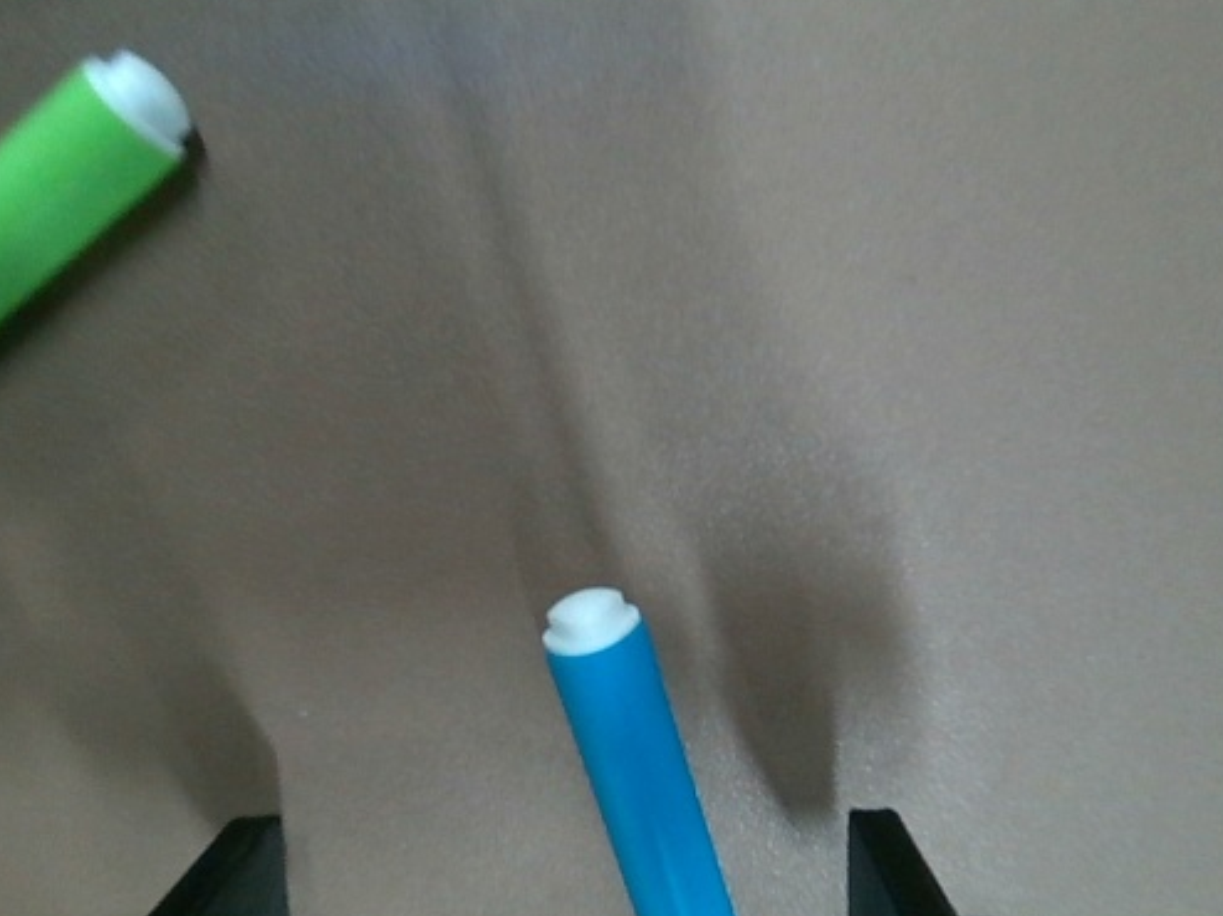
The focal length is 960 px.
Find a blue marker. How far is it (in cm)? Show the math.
Location: (647, 840)
Edge pixels: (613, 851), (706, 823)
Apparent size = √((706 − 613)² + (851 − 823)²) = 97 px
True size ≈ 1.5 cm
Distance from the camera = focal length × true size ÷ apparent size = 960 × 1.5 ÷ 97 = 14.8 cm
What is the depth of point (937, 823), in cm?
15.7
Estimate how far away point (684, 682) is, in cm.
14.9
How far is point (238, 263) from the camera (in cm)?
13.4
